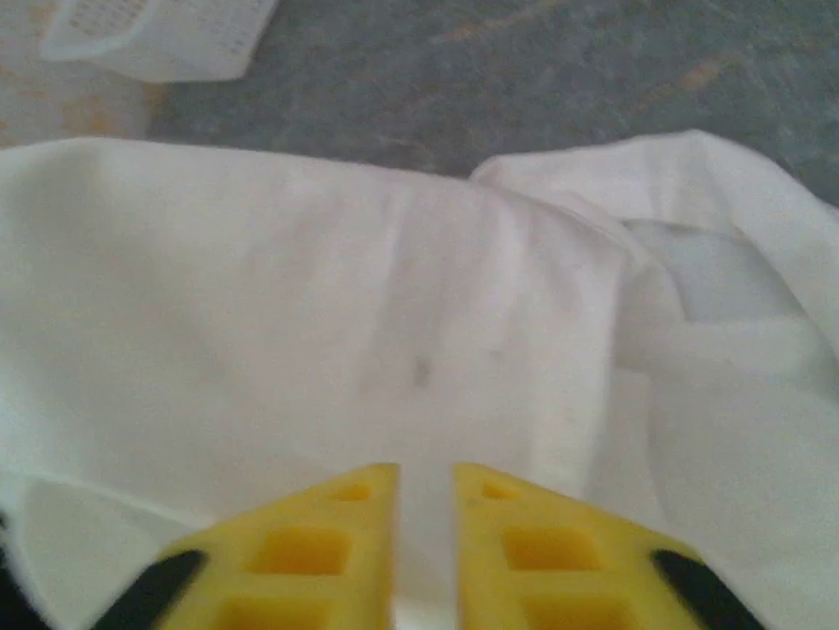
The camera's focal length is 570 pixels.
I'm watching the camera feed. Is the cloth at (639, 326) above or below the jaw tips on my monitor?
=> Above
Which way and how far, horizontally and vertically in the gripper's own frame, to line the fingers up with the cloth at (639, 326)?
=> 3.6 inches to the right and 2.2 inches down
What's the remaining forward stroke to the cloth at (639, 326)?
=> Around 5.7 inches
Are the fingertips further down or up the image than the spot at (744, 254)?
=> Down
